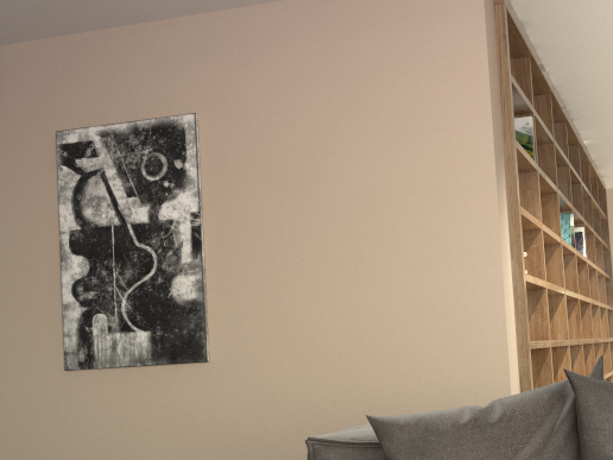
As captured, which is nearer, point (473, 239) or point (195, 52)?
point (473, 239)

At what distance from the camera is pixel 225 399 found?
4.82m

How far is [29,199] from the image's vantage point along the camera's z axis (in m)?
5.29

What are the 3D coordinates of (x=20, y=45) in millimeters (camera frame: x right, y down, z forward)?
(-1417, -916, 5394)

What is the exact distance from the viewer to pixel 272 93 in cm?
488

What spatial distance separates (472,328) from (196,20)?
197 centimetres

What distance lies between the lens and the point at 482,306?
444cm

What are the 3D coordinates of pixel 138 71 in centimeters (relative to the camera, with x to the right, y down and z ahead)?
(-80, -76, 515)

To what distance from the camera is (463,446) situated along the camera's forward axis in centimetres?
190

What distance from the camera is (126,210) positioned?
16.6 feet

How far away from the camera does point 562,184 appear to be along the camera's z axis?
739 cm

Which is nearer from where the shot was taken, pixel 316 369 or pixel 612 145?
pixel 316 369

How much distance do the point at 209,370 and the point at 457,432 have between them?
304 centimetres

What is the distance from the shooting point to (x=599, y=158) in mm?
9416

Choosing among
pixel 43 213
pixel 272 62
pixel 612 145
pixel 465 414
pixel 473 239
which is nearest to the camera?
pixel 465 414

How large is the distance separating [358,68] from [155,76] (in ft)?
3.35

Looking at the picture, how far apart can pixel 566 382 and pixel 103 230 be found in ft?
11.4

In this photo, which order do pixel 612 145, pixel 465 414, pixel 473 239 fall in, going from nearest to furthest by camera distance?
pixel 465 414 < pixel 473 239 < pixel 612 145

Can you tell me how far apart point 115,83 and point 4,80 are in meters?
0.63

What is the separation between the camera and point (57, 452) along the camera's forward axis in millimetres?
5106

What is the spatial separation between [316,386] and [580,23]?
2.37m

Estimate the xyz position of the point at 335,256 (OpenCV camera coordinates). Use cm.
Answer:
(13, 12, 470)

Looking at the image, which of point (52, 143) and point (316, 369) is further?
point (52, 143)
